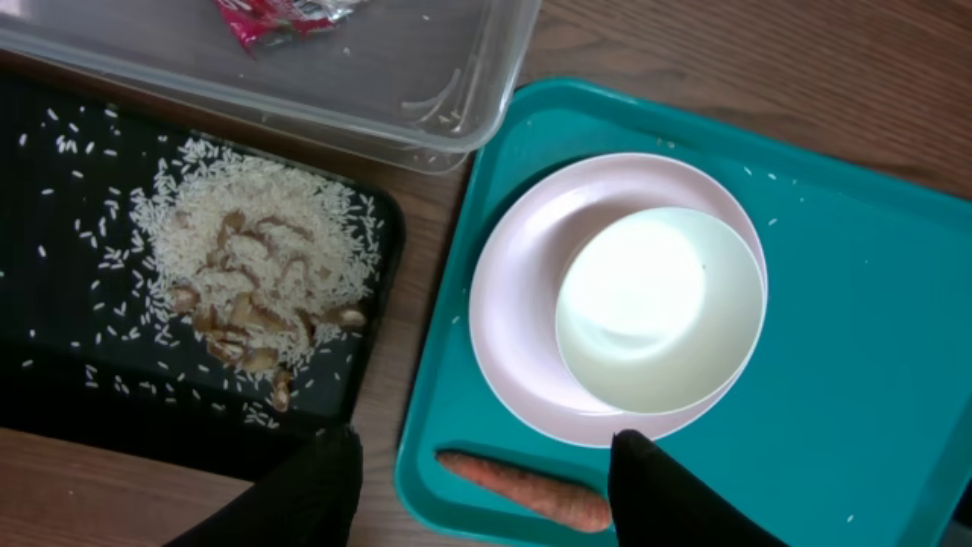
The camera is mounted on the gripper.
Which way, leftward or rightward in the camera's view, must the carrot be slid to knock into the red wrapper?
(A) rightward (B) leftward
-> (B)
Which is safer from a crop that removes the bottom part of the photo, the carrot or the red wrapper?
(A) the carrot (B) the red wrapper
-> (B)
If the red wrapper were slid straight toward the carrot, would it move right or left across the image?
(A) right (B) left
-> (A)
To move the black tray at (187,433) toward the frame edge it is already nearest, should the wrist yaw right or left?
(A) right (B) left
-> (A)
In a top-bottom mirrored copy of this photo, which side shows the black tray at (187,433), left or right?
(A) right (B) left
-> (B)
